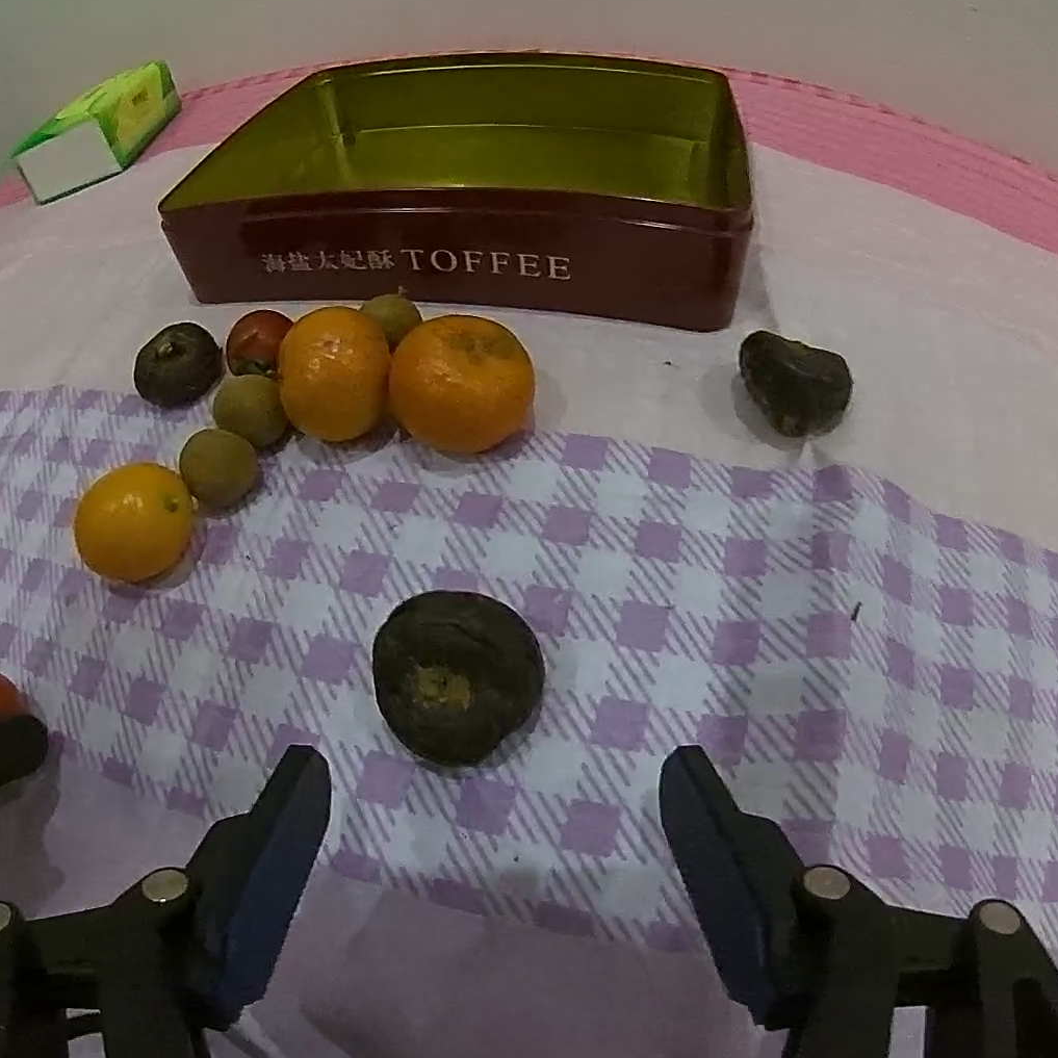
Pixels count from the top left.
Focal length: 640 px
Scanning sideways across the image, starting from which edge, right or left, would the smaller orange fruit seen at (x=131, y=525) turn up later?
Options: left | right
right

Which sits closer to the frame's right border: the dark brown wrinkled fruit seen at (x=455, y=662) or the smaller orange fruit seen at (x=131, y=525)?
Options: the dark brown wrinkled fruit | the smaller orange fruit
the dark brown wrinkled fruit

